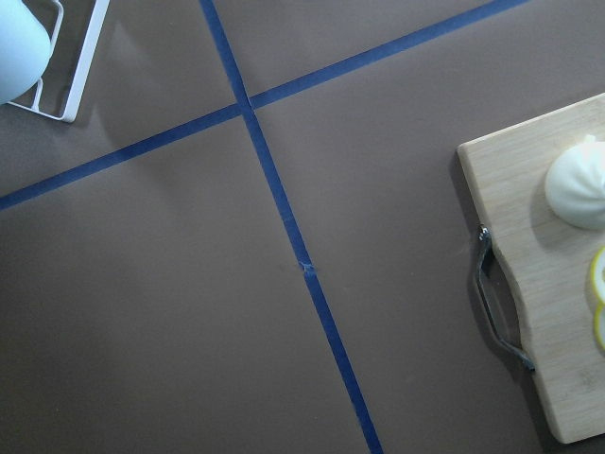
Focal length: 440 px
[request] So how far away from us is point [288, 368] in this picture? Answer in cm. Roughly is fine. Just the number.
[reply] 35
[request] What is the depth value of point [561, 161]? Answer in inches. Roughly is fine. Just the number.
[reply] 12
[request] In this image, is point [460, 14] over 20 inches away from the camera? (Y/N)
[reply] N
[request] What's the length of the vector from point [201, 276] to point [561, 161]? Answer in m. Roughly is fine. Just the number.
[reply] 0.27
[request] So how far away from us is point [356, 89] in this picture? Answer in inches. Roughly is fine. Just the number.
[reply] 13
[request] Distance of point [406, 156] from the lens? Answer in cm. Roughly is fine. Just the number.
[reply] 33
